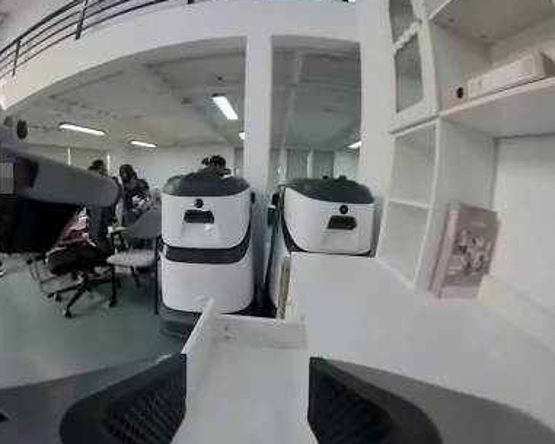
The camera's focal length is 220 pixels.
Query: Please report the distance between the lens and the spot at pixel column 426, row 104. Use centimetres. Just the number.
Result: 57.6
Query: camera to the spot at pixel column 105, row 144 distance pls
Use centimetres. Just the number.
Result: 453.7
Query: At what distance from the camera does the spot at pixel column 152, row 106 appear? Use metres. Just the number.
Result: 3.676
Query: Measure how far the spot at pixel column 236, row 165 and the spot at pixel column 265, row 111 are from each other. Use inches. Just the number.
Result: 134.6
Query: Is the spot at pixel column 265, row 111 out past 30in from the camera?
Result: yes
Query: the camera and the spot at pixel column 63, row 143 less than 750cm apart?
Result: yes
